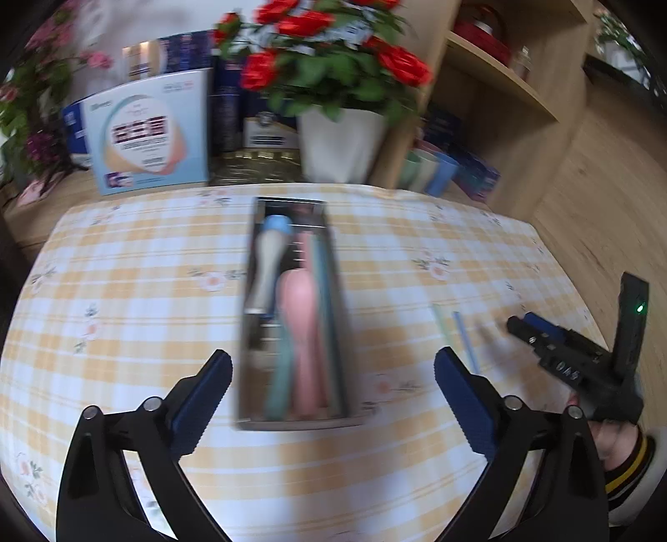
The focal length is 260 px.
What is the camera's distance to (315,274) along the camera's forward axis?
0.303 m

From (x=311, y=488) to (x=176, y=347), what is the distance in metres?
0.179

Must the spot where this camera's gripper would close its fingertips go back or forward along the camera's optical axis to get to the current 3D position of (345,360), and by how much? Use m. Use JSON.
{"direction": "forward", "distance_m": 0.088}

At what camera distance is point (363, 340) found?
10.43 inches

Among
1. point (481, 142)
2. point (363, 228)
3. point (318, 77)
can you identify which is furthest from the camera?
point (481, 142)

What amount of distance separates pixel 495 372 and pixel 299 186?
1.389 ft

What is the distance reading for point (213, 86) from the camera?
1.343 feet

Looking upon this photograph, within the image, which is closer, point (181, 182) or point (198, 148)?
point (198, 148)

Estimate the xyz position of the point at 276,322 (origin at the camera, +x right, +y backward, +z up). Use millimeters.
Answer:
(-57, -258, -46)

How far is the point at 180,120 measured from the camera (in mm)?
343

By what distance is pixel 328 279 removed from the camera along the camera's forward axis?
10.94 inches

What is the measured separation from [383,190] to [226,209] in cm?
28.9

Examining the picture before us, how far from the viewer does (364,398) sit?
0.221 m

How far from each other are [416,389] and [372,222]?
27.1 cm

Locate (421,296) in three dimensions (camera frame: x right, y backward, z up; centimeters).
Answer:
(11.8, -32.3, -2.5)

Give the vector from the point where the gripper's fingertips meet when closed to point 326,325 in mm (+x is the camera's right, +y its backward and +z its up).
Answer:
(-5, -125, -14)

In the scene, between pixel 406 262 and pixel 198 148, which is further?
pixel 198 148

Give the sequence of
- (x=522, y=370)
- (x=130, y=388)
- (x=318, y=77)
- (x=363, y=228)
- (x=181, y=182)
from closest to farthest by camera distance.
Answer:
(x=130, y=388)
(x=318, y=77)
(x=522, y=370)
(x=363, y=228)
(x=181, y=182)

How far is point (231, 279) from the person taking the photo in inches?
11.11

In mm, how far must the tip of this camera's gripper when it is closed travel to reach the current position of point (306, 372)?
92

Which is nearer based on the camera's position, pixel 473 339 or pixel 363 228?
pixel 473 339

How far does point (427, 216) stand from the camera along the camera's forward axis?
0.466 meters

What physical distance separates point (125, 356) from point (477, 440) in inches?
11.33

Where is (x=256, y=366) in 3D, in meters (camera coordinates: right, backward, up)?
(-0.071, -0.222, -0.083)

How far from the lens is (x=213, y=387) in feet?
0.285

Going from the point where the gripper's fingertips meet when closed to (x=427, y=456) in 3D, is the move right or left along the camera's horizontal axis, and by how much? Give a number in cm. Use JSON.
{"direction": "right", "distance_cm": 9.1}

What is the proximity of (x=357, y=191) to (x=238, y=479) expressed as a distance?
1.504 feet
